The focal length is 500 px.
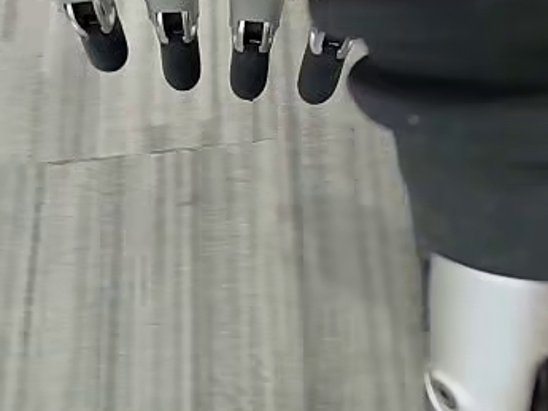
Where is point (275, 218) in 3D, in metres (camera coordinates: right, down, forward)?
(0.001, 0.014, 0.600)

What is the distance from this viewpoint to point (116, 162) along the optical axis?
2.104 ft

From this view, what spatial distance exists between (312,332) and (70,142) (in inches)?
15.93

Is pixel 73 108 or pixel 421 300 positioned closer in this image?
pixel 421 300

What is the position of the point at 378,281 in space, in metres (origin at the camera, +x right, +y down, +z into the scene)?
(0.113, 0.083, 0.567)

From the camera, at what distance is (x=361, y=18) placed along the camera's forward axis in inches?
2.51

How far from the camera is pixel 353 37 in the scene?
0.067 m

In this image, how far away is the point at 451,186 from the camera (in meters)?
0.078

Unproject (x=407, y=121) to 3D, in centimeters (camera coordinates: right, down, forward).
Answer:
(1.8, -1.1, 7.0)

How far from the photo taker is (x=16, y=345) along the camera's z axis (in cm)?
56.8

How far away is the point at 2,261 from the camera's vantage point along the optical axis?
0.605 m

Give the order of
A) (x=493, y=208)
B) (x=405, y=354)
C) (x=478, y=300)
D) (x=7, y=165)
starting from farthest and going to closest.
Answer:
(x=7, y=165), (x=405, y=354), (x=478, y=300), (x=493, y=208)

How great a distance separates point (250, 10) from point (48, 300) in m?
0.540

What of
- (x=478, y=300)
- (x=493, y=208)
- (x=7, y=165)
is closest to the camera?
(x=493, y=208)

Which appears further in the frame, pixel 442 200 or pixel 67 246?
pixel 67 246

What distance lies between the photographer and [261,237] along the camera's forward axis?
593 millimetres

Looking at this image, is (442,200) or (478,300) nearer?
(442,200)

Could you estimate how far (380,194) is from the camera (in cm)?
59.6

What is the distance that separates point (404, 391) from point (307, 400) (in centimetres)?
9.8

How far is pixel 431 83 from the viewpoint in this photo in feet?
0.211

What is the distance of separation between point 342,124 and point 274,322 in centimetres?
25.5

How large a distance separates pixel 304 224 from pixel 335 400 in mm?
194
